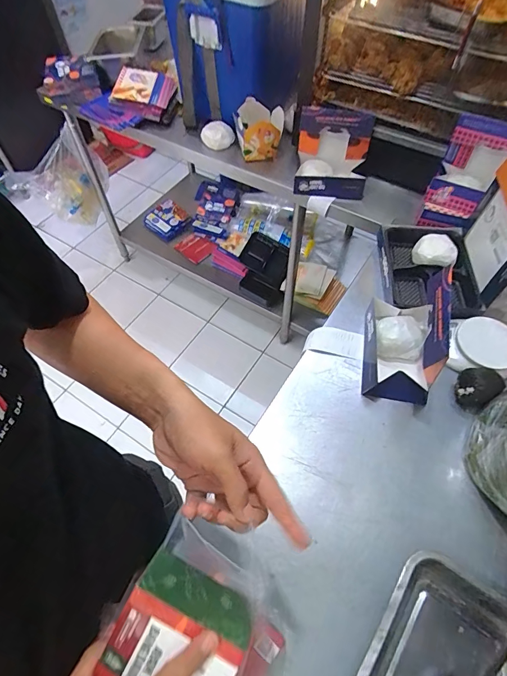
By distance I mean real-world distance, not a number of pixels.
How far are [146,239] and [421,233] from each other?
4.505ft

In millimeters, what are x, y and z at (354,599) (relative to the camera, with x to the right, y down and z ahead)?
(139, 360, 525)

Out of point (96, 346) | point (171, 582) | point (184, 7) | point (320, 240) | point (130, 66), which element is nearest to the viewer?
point (171, 582)

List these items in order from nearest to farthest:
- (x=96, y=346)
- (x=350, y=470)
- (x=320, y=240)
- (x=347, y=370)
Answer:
(x=96, y=346) → (x=350, y=470) → (x=347, y=370) → (x=320, y=240)

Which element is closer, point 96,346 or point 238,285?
point 96,346

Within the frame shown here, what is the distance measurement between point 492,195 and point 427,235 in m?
0.133

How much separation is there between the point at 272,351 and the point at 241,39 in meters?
1.099

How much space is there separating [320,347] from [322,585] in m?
0.372

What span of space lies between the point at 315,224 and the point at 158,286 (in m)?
0.806

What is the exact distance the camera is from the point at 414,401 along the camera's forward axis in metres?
0.636

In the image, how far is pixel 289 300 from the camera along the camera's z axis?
154.2cm

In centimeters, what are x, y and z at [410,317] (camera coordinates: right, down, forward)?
(28.5, -3.7, 69.2)

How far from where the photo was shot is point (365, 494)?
0.591 m

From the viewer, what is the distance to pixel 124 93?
1.127m

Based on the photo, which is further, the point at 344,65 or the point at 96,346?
the point at 344,65

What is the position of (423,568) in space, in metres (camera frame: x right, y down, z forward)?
(0.232, 0.315, 0.521)

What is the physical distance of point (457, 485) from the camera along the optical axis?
588 mm

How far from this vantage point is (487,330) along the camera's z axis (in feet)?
2.270

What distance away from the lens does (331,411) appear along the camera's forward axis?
0.650 metres

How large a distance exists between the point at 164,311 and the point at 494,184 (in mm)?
1480

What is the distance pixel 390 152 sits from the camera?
0.954m

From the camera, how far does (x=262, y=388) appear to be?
5.515 ft

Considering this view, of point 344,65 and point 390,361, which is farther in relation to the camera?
point 344,65
